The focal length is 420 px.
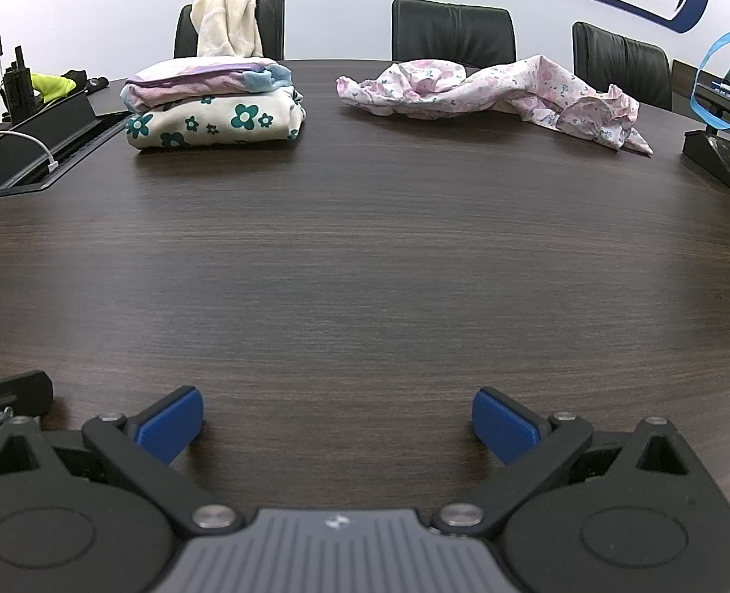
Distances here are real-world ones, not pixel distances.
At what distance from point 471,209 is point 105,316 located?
24.5 centimetres

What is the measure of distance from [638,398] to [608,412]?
22 mm

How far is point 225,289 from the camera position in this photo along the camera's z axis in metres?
0.211

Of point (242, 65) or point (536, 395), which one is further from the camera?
point (242, 65)

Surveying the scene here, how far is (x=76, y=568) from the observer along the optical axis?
0.116ft

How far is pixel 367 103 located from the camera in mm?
461

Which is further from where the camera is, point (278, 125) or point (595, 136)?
point (595, 136)

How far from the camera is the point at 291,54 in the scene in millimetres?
2174

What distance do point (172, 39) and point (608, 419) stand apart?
9.077 feet

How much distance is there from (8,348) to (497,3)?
2740 mm

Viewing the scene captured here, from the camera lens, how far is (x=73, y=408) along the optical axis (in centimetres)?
14.3

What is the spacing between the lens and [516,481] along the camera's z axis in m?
0.066

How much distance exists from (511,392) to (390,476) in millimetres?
64

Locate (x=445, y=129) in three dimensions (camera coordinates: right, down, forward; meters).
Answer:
(0.093, -0.187, 0.444)

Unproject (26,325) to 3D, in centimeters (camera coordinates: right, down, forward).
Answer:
(-18.5, 1.7, 17.8)

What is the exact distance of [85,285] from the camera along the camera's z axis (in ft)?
0.683

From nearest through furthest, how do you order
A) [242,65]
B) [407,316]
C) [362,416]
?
[362,416] < [407,316] < [242,65]

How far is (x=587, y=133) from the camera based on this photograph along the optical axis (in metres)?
0.470

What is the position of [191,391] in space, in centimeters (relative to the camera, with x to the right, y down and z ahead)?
(-5.6, 3.1, 12.7)

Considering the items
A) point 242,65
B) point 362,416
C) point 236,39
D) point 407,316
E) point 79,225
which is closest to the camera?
point 362,416

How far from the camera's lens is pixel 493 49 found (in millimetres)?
1351

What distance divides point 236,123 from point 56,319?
9.74 inches

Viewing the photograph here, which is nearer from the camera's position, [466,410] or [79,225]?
[466,410]
